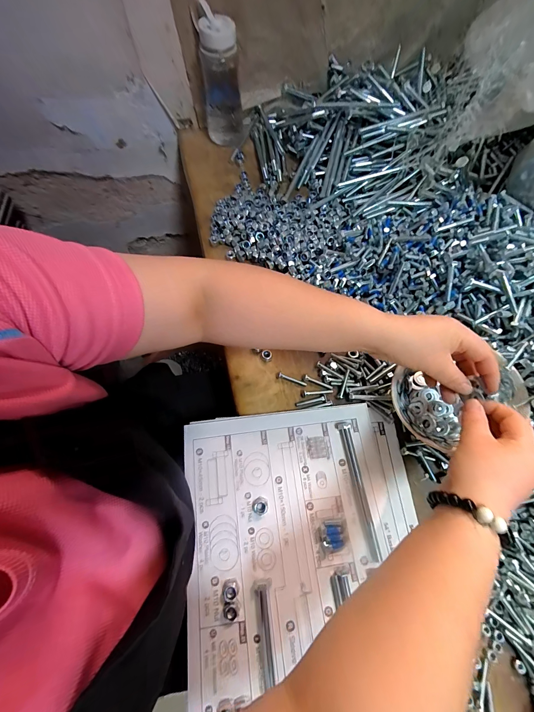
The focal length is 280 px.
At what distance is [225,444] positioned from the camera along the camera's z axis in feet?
1.15

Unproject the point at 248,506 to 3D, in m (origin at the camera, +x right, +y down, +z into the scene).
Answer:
(-0.021, 0.177, 0.328)

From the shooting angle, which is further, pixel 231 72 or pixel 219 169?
pixel 219 169

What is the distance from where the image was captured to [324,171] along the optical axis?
0.54 meters

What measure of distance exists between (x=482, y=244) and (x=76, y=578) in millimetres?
557

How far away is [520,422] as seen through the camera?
24.4 cm

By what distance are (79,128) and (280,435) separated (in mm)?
706

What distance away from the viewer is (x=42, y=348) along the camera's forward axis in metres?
0.17

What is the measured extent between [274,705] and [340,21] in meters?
0.94

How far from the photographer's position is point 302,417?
365mm

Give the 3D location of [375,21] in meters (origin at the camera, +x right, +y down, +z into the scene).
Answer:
(0.211, -0.650, 0.542)

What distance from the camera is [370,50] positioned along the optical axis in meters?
0.58

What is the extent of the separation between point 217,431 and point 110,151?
65.5 cm

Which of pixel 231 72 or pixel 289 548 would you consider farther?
pixel 231 72

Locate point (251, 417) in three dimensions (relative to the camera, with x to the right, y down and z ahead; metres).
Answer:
(-0.020, 0.079, 0.361)

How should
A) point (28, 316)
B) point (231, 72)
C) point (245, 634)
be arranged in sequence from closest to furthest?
point (28, 316) < point (245, 634) < point (231, 72)

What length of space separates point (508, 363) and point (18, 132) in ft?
3.16

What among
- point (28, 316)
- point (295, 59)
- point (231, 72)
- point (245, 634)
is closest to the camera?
point (28, 316)

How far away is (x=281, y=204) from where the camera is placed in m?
0.52

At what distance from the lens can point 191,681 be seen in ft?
0.88

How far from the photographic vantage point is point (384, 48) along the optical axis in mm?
582

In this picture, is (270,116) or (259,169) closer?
(259,169)

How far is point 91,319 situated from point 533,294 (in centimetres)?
48.8
